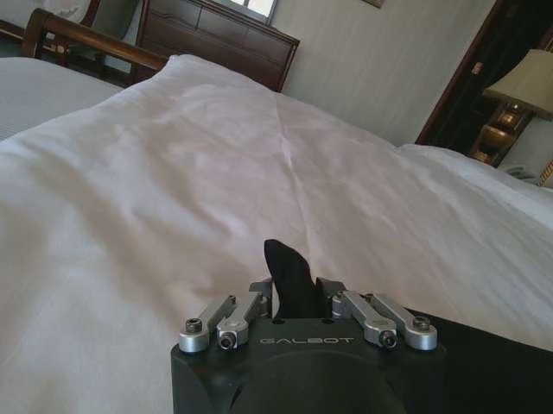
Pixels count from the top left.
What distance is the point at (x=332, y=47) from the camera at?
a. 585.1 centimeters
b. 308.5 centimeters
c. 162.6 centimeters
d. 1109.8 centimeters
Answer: b
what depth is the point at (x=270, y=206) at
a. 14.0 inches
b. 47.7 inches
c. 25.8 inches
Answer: a
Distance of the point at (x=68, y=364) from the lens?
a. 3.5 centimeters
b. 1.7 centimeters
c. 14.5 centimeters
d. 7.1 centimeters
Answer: c
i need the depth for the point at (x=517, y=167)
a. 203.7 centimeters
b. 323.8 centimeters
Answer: a
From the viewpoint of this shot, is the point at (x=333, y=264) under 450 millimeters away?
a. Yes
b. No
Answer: a
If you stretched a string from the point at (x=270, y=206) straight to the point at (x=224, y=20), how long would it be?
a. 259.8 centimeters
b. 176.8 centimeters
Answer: a
